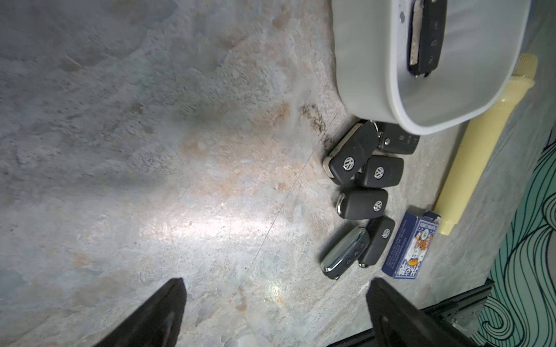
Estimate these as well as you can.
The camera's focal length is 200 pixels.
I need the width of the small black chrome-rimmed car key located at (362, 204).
About 3.4cm
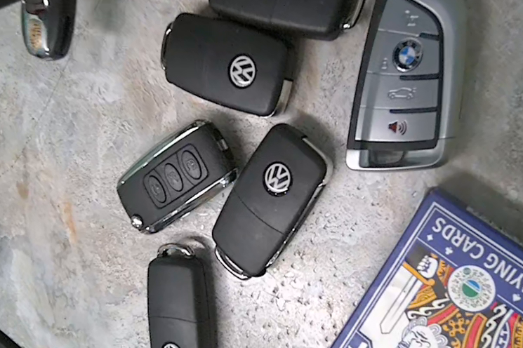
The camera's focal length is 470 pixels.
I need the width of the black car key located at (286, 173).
About 3.3cm
